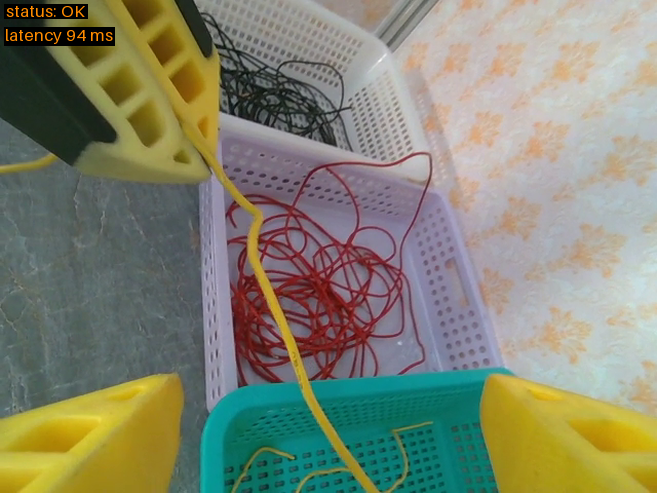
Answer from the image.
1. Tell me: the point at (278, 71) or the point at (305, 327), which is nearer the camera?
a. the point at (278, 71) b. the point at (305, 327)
b. the point at (305, 327)
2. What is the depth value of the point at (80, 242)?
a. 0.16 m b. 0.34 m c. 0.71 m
b. 0.34 m
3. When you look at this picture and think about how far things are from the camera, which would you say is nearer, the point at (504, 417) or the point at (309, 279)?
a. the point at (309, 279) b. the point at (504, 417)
b. the point at (504, 417)
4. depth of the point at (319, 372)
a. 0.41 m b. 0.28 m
a. 0.41 m
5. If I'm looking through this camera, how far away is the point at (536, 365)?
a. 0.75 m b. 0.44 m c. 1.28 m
b. 0.44 m
